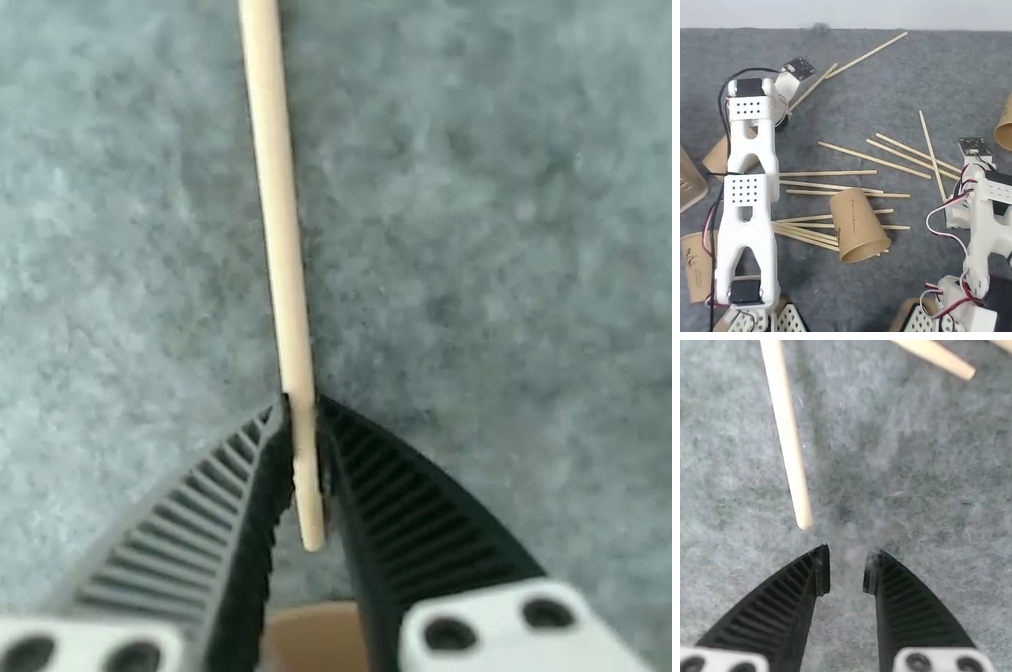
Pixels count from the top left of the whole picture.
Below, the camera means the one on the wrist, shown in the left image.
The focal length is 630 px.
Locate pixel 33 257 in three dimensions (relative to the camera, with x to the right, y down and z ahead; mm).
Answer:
(-55, -15, 120)

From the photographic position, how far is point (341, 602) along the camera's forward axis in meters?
0.132

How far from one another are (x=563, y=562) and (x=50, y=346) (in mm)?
108

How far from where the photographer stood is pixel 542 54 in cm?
9.6

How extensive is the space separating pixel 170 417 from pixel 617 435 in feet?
0.276

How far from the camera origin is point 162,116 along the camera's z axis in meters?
0.108

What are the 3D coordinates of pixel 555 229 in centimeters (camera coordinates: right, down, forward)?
(3.6, -1.8, 10.3)

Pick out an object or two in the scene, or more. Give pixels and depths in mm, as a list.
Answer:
- wooden chopstick (275, 238): 109 mm

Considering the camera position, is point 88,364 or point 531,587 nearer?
point 531,587

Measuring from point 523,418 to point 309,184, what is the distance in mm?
57

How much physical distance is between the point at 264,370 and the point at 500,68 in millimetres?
65

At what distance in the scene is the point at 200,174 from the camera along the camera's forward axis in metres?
0.110

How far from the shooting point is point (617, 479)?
115 mm

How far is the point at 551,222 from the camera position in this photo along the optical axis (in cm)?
10.3

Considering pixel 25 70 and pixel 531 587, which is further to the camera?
pixel 25 70

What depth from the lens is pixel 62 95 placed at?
4.33 inches

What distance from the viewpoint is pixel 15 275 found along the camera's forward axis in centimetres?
12.1

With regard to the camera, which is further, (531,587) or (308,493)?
(308,493)
